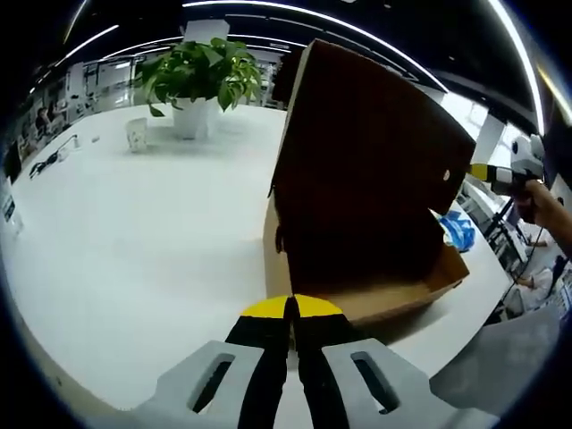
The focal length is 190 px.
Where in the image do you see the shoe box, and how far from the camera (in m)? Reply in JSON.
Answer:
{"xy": [357, 295], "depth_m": 0.224}

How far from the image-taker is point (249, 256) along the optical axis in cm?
24.1

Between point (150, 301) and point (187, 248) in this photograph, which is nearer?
point (150, 301)

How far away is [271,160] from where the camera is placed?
45.7 centimetres

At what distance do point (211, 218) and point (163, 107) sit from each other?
0.891 m

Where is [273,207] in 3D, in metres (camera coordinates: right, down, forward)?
(-0.018, -0.004, 0.182)

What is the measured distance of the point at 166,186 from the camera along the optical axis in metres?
0.297

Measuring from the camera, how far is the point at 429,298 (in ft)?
0.599

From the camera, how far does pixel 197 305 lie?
0.567 feet

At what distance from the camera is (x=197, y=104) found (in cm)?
38.2

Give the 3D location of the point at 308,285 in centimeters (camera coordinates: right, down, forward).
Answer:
(2.0, 9.1, 22.3)

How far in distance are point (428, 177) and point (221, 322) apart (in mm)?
334

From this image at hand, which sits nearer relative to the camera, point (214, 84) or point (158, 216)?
point (158, 216)

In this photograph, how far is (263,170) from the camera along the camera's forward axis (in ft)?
1.350

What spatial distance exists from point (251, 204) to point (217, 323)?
204mm

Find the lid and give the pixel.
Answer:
[366,161]

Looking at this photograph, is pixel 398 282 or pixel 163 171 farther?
pixel 163 171

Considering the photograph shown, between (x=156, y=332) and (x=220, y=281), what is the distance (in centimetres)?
10.5

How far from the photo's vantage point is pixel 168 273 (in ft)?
0.613

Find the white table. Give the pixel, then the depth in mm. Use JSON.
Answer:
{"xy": [134, 232], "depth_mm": 208}
